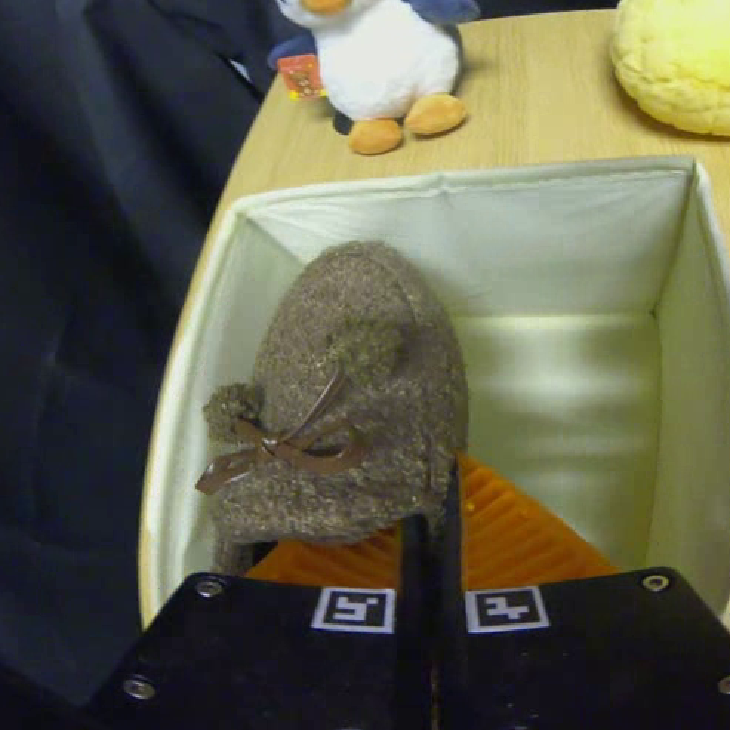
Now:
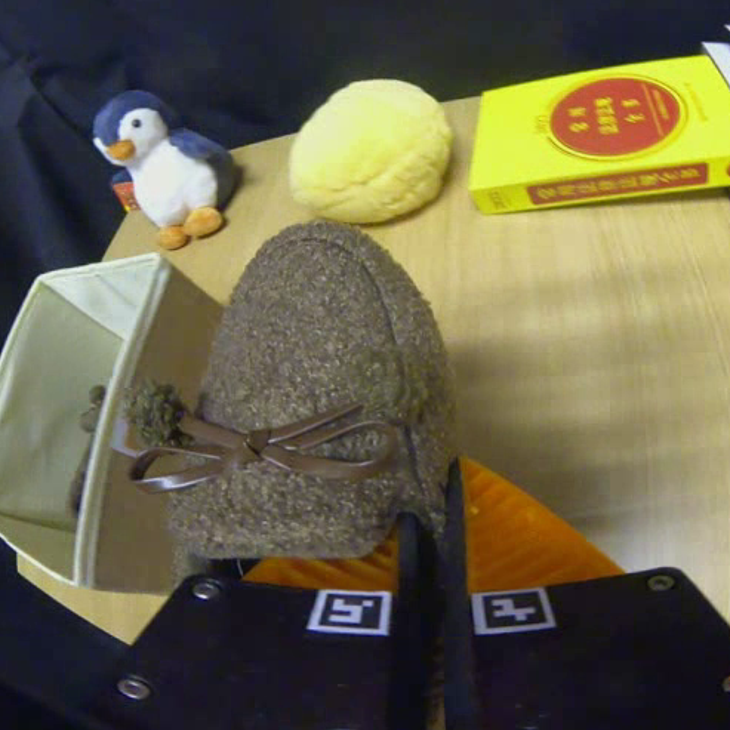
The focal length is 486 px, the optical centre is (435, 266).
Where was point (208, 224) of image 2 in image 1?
[446, 117]
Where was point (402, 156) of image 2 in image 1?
out of view
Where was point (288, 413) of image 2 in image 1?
moved
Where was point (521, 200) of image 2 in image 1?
out of view
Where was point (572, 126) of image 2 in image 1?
out of view
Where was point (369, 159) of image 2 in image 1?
out of view
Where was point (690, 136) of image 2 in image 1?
out of view
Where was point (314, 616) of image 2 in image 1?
on the gripper
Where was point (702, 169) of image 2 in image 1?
out of view
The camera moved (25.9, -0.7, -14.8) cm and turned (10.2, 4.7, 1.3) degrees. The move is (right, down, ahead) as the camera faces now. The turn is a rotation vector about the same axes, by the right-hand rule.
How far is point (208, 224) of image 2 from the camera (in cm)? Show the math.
Match in image 1: (446, 117)
Lens distortion: too large to triangulate
Depth ≈ 55.2 cm
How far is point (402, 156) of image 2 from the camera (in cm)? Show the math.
Match in image 1: out of view, so can't triangulate
Depth ≈ 42.4 cm
